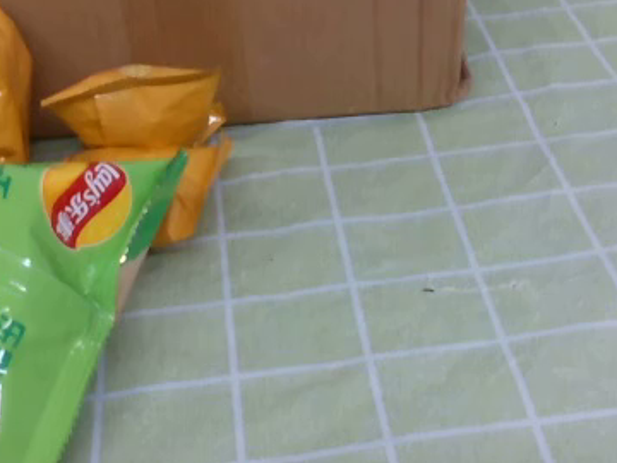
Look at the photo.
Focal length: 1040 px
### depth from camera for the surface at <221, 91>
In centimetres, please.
around 48.0 cm

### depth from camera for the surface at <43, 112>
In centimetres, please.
around 46.9 cm

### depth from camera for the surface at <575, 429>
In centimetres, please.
around 33.9 cm

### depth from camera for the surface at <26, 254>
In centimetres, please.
around 32.5 cm

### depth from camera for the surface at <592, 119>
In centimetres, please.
around 48.2 cm

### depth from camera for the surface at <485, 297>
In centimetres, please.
around 39.2 cm

